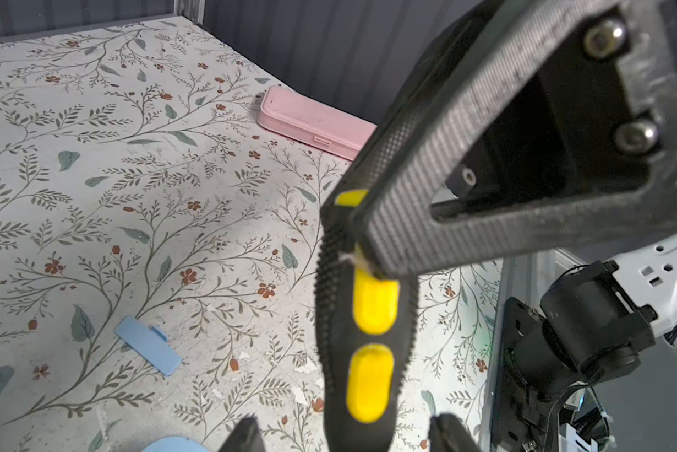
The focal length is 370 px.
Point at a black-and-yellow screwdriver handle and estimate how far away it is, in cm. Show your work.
Pixel: (356, 383)
Edges: (322, 367), (405, 367)
Size in the image = 405 - 322 = 83 px
True size ≈ 1.6 cm
Distance from the camera = focal length × true size / size in the image = 370 × 1.6 / 83 = 7.1 cm
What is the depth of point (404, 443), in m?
0.320
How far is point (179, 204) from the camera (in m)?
0.399
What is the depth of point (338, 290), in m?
0.070
